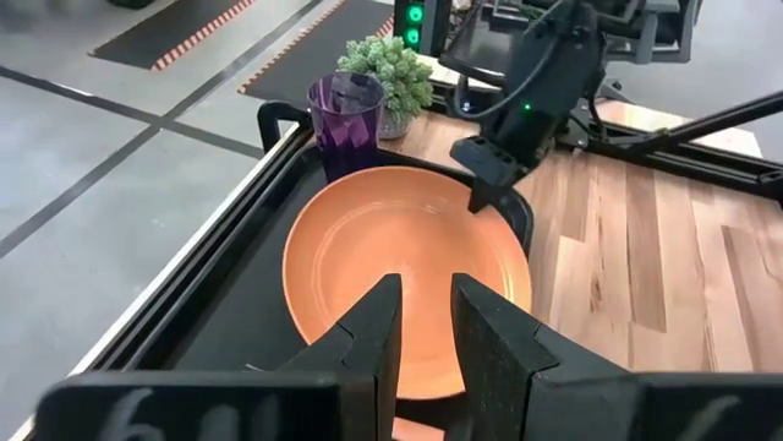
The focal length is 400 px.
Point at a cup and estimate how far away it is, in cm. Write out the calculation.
Pixel: (346, 93)
Edges: (340, 72), (361, 168)
Size in pixels = sqrt((361 - 340)^2 + (168 - 72)^2) = 98 px
True size: about 12.0 cm
Depth = focal length * true size / size in pixels = 400 * 12.0 / 98 = 49.0 cm
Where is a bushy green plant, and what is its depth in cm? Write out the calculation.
Pixel: (379, 56)
Edges: (357, 42), (427, 106)
Size in pixels = sqrt((427 - 357)^2 + (106 - 42)^2) = 95 px
True size: about 14.1 cm
Depth = focal length * true size / size in pixels = 400 * 14.1 / 95 = 59.4 cm
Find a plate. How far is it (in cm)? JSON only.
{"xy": [387, 224], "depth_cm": 50.5}
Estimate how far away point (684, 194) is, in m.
0.617
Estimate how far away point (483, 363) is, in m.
0.078
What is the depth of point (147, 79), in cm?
224.4
